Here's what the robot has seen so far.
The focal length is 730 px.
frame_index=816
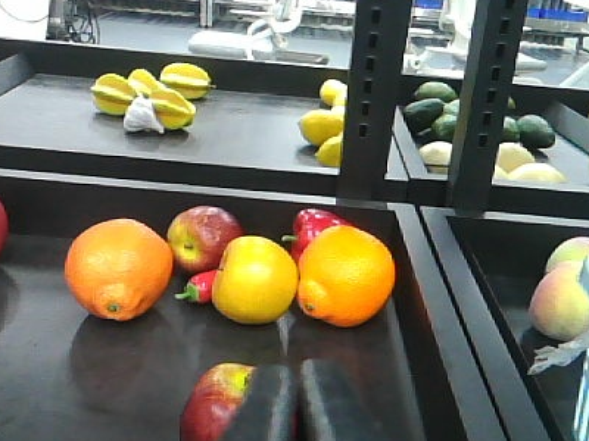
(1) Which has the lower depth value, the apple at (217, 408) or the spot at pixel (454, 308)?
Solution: The apple at (217, 408)
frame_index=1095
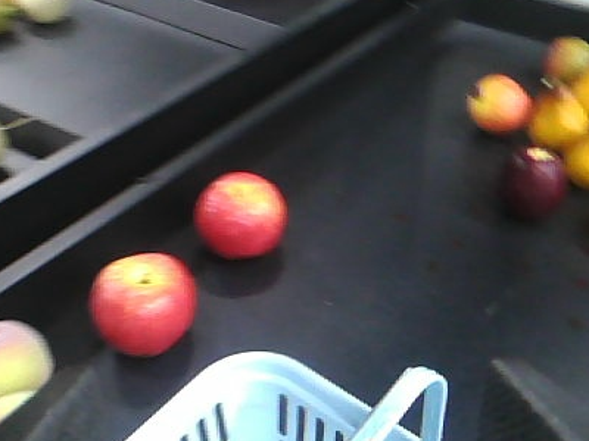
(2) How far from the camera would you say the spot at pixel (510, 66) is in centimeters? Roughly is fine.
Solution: Roughly 117 cm
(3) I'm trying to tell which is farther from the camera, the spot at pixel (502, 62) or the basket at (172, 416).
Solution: The spot at pixel (502, 62)
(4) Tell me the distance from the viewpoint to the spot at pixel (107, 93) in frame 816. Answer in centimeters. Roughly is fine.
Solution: Roughly 132 cm
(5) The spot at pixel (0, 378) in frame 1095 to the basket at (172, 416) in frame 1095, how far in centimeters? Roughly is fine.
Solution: Roughly 22 cm
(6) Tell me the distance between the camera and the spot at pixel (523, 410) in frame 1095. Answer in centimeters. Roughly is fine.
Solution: Roughly 10 cm
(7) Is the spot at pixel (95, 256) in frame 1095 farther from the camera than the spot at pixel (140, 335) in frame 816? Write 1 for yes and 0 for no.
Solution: 1
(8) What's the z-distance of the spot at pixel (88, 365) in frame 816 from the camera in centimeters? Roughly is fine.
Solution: Roughly 61 cm
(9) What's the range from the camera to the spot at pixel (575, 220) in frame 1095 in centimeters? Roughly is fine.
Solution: Roughly 86 cm
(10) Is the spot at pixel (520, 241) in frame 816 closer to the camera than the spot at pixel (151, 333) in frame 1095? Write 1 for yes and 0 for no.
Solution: 0
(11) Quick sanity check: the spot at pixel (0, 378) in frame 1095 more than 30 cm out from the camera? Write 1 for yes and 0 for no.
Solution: 1
